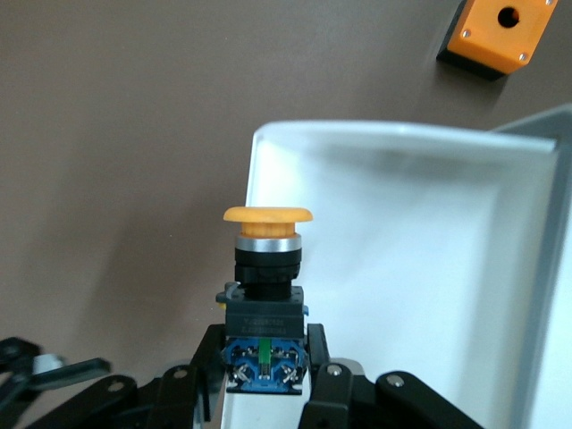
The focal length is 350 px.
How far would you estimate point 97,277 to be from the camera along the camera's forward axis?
461 mm

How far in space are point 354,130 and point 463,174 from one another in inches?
3.35

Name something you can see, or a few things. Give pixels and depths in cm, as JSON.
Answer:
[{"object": "drawer", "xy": [411, 268], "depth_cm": 27.4}, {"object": "yellow button", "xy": [265, 240], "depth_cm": 14.4}]

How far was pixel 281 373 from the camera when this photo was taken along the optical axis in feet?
0.477

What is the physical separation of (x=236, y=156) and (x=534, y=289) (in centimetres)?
33.6

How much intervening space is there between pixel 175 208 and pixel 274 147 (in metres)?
0.239

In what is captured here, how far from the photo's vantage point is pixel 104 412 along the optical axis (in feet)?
0.320

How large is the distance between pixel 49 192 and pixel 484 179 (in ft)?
1.639

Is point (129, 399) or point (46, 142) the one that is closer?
point (129, 399)

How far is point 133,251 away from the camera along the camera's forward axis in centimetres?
45.6

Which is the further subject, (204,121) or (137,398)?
(204,121)

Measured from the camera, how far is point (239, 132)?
436 mm

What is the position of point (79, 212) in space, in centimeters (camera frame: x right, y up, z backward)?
(-27.6, 0.5, -45.3)

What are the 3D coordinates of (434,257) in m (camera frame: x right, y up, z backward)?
(0.114, -0.033, -0.267)

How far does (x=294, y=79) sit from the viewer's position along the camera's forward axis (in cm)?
42.7

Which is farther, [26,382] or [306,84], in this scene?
[306,84]

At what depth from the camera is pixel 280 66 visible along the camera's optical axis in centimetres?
42.6

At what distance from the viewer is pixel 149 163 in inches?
17.47
